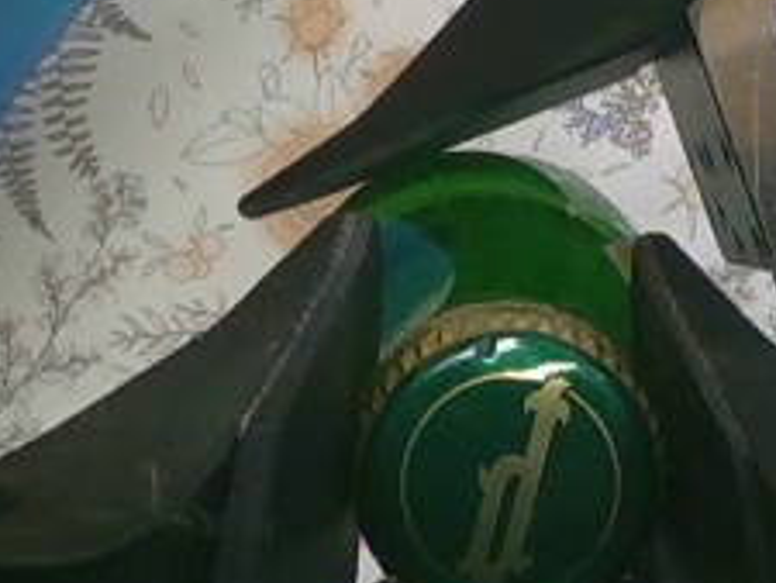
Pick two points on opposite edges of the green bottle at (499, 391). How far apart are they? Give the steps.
Physical size ≈ 2.2 cm
Opposite edges: (370, 391), (636, 391)
Apparent size = 636 − 370 = 266 px
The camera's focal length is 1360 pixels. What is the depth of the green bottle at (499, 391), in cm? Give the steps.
Depth = focal length × physical size / apparent size = 1360 × 2.2 / 266 = 11.2 cm
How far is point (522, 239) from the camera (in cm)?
14.9
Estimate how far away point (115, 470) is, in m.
0.081
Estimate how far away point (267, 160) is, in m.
0.420
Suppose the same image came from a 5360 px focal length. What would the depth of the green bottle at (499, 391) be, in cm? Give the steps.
Depth = focal length × physical size / apparent size = 5360 × 2.2 / 266 = 44.3 cm
